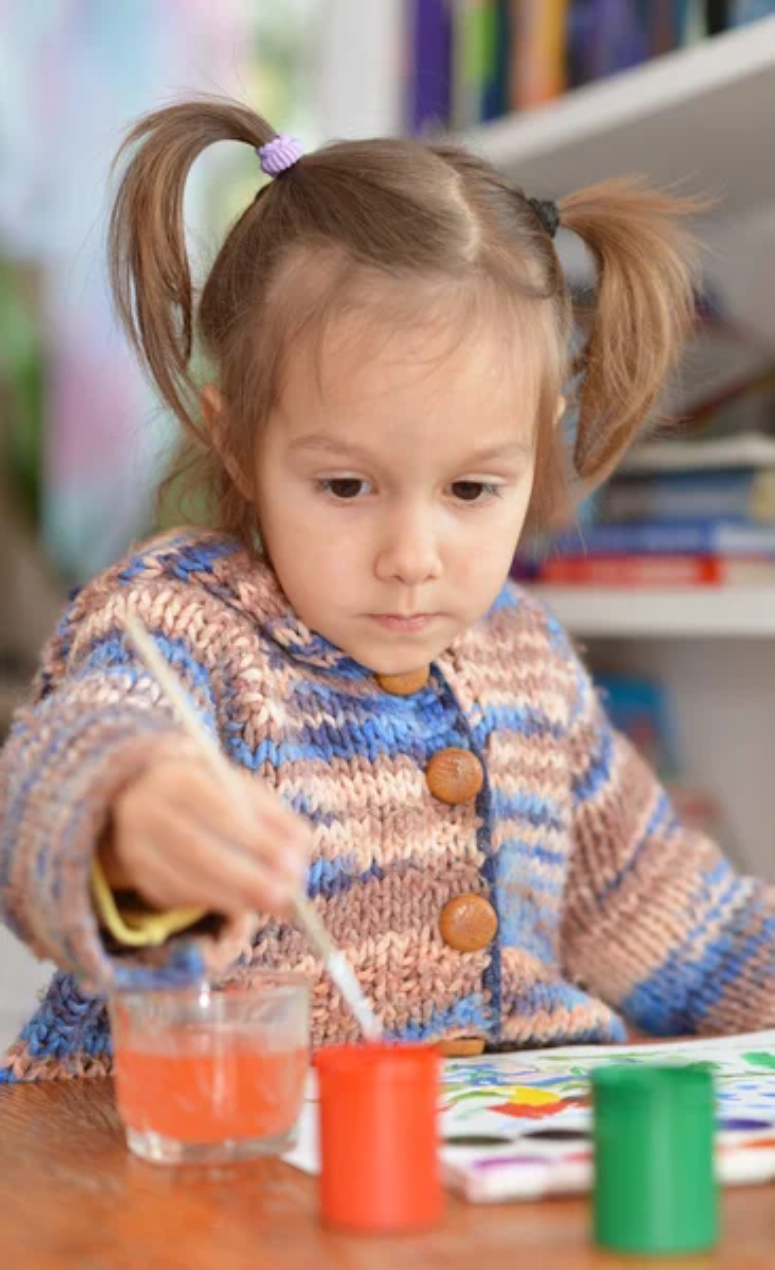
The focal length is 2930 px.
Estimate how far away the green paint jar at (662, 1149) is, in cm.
67.3
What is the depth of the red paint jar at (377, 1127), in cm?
69.6
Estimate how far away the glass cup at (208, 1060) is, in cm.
75.6
